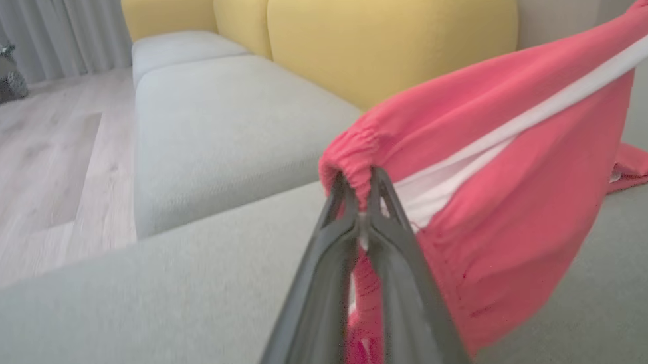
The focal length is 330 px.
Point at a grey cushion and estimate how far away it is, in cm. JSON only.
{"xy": [240, 123], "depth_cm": 76.7}
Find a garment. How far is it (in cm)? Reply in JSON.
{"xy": [491, 142], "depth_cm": 14.8}
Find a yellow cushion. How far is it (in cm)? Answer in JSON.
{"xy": [373, 30], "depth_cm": 83.2}
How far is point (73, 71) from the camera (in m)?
2.884
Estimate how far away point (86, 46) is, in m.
2.864
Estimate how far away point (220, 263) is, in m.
0.373
